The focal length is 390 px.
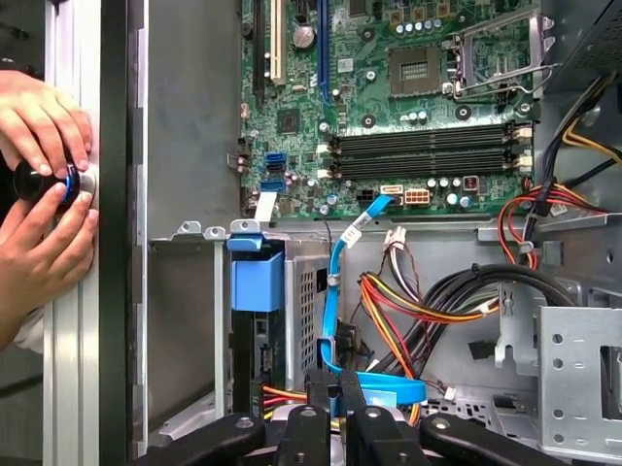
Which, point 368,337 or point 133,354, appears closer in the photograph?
point 133,354

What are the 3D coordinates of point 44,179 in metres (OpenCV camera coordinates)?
(-0.277, -0.061, 0.394)

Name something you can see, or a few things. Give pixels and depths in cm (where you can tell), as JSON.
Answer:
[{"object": "light-blue data cable", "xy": [335, 282]}, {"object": "blue rail", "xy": [258, 282], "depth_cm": 19.9}]

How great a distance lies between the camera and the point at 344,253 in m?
0.337

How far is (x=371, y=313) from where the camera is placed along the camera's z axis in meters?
0.268

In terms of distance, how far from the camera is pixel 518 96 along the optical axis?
0.288 metres

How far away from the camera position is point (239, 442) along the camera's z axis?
9.6 centimetres

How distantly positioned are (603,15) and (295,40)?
0.224m

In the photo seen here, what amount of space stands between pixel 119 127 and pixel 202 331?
164mm

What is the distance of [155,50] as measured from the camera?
0.254 m

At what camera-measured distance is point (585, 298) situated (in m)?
0.196

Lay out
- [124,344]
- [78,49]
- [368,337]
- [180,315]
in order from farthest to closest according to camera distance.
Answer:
[78,49]
[368,337]
[180,315]
[124,344]

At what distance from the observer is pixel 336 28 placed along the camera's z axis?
0.333m

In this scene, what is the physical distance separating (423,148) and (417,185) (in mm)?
30

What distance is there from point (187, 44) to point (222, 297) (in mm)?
200

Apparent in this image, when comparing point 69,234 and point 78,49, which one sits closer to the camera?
point 69,234

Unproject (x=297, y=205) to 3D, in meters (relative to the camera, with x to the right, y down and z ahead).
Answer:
(-0.012, -0.029, 0.341)

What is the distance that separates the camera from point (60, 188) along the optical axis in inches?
15.83
